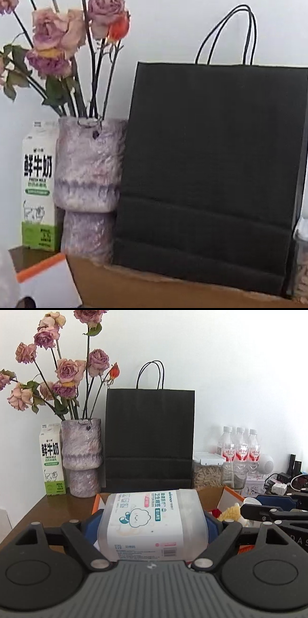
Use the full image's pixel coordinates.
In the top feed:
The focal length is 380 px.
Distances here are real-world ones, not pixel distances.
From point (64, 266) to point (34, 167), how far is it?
27.2cm

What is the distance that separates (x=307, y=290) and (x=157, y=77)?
0.356 meters

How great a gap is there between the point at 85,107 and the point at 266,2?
0.336m

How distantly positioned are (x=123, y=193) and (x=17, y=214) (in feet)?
1.285

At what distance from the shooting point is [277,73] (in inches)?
17.64

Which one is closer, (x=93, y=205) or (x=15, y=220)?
(x=93, y=205)

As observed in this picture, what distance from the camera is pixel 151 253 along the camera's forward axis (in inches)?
20.91

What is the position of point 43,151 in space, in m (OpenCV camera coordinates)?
(-0.194, -0.009, 0.653)

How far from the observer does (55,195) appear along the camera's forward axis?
0.610 m

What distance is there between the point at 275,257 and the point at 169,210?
16.0 cm

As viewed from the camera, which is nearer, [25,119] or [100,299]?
[100,299]

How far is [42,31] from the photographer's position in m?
0.487

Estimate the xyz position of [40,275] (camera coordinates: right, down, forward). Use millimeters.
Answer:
(-129, 132, 394)

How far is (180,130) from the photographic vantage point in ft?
1.703

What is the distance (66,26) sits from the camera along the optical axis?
0.493m

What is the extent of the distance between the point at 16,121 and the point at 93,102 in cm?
33.7

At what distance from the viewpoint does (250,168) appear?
466 mm

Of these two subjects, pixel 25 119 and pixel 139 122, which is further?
pixel 25 119

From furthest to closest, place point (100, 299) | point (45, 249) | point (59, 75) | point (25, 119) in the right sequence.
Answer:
point (25, 119) → point (45, 249) → point (59, 75) → point (100, 299)

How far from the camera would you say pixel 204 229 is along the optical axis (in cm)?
49.7

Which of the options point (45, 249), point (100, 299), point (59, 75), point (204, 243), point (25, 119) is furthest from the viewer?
point (25, 119)

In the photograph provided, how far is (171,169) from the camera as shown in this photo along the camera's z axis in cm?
52.3

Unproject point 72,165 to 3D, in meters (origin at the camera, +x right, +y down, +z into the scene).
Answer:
(-0.126, 0.016, 0.582)
